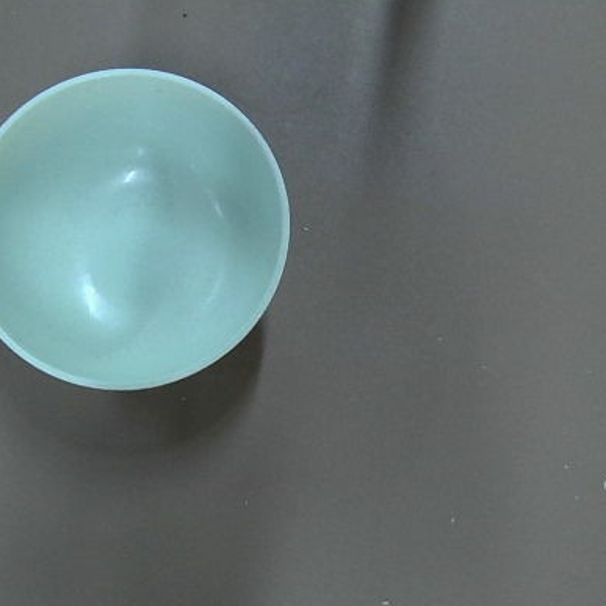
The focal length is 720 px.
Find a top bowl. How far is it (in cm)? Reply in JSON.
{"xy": [127, 202], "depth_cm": 35.1}
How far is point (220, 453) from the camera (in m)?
0.34
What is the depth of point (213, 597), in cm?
33.3
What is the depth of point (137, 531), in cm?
33.7
